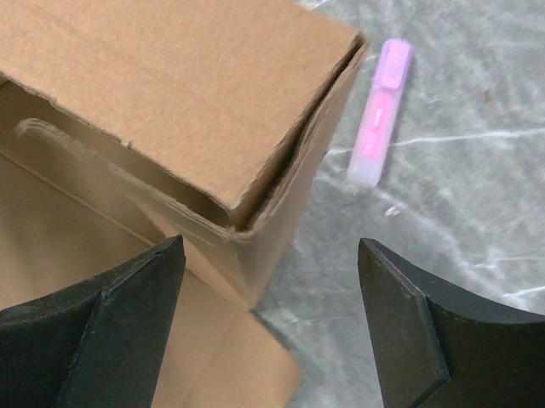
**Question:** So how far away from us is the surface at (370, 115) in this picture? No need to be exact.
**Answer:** 266 mm

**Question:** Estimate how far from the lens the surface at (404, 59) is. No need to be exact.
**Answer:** 270 mm

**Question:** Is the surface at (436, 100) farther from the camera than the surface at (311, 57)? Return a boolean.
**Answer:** true

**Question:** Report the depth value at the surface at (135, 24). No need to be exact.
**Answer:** 92 mm

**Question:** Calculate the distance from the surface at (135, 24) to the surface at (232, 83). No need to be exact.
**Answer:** 30 mm

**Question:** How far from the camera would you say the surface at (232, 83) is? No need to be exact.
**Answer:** 86 mm

